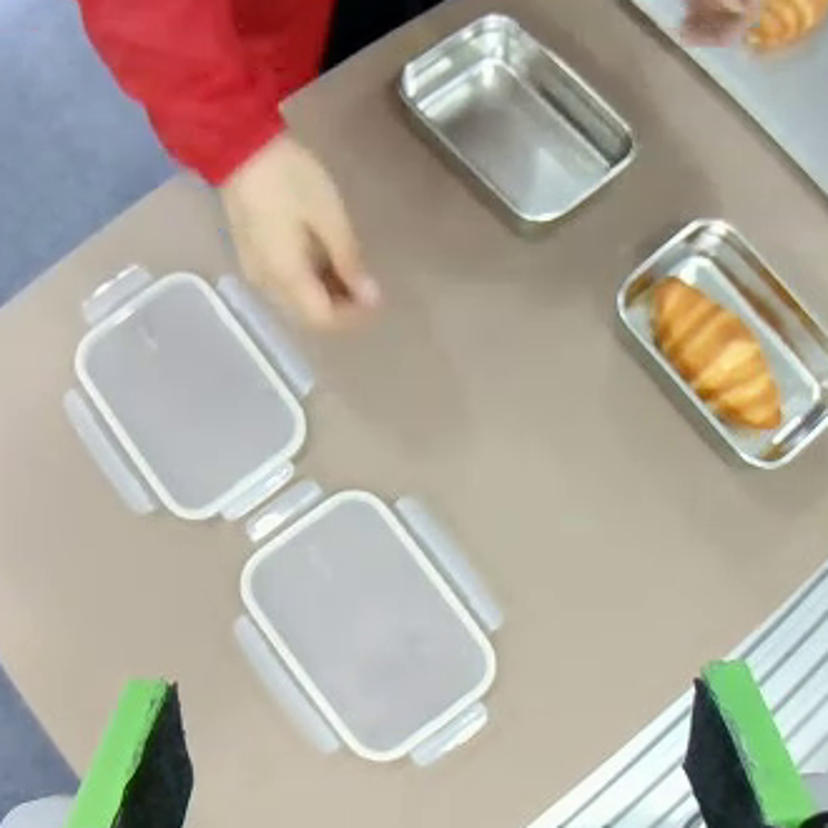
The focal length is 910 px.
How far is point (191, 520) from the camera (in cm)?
68.3
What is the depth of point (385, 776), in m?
0.648
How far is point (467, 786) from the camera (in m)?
0.648
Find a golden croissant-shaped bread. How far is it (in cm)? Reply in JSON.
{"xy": [703, 339], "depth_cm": 68.1}
